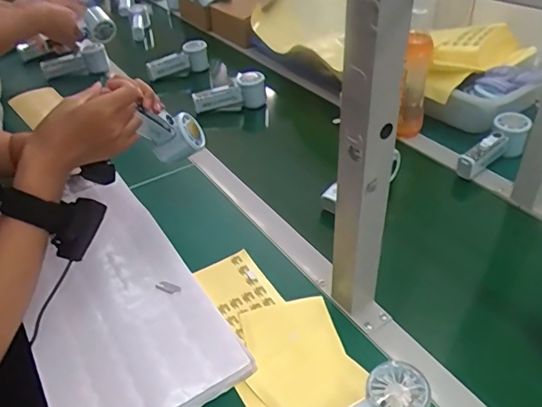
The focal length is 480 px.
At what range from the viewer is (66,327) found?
0.555m

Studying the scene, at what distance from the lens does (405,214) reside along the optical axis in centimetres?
141.5

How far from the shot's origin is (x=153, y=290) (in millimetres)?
611

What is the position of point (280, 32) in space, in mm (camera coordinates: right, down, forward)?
(25, -484, 1360)

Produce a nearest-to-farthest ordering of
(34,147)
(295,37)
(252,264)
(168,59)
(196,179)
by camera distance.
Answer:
(34,147)
(252,264)
(196,179)
(168,59)
(295,37)

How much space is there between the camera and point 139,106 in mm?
601

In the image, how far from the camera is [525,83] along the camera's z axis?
0.890m

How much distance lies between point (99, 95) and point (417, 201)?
1.038m

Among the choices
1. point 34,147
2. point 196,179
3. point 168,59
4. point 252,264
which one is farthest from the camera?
point 168,59

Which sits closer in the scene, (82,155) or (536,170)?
(82,155)

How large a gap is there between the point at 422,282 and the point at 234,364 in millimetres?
1062

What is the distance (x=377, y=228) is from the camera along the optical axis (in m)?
0.508

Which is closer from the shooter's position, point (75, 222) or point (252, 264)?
point (75, 222)

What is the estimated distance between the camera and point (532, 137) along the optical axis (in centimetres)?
68.0

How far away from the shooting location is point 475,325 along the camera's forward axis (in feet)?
3.027

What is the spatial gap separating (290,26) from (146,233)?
930 millimetres

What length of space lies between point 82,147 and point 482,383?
0.849m

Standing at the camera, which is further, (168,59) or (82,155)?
(168,59)

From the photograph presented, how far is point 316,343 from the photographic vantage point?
21.14 inches

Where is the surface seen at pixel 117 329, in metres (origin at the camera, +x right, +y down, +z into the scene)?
(-0.184, 0.150, 0.575)

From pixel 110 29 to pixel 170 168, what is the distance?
0.552 m

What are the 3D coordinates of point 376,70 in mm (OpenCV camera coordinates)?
(84, -107, 385)

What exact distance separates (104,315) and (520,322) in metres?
0.701
